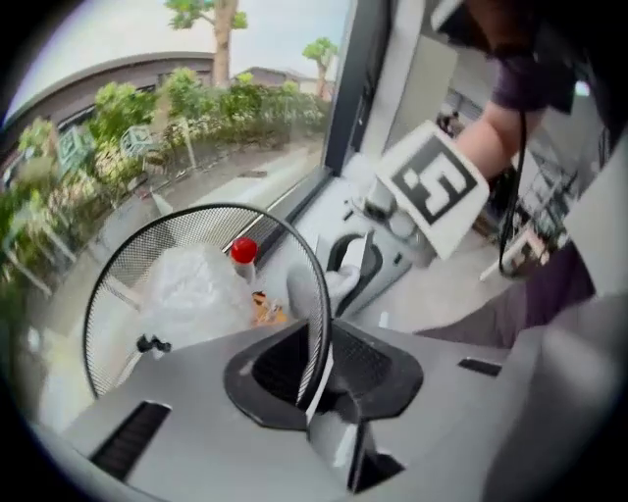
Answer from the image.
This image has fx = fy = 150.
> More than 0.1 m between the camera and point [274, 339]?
No.
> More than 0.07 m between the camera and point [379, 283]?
Yes.
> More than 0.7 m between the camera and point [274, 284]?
No.
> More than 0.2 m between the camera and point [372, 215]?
No.
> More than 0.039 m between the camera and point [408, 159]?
Yes.
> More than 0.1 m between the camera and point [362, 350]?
No.
